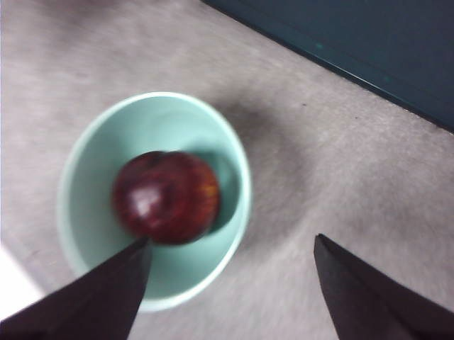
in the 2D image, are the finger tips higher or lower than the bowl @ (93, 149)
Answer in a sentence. The finger tips are lower in the 2D image.
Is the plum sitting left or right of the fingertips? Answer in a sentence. In the photo, the plum is found to the left of the gripper.
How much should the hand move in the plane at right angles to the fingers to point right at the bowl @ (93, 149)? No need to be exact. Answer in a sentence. In the plane perpendicular to the gripper's axis, the tool must move to align with the bowl by 0.09 m left and 0.01 m up.
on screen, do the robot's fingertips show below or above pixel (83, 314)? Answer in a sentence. The robot's fingertips appear above pixel (83, 314) in the image.
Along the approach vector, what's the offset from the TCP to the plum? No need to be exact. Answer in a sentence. Only counting the approach direction, the plum is forward of the fingertip plane by 0.05 m.
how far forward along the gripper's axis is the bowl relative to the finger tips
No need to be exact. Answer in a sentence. The forward offset of the bowl from the gripper's fingertips along the gripper's axis is 0.08 m.
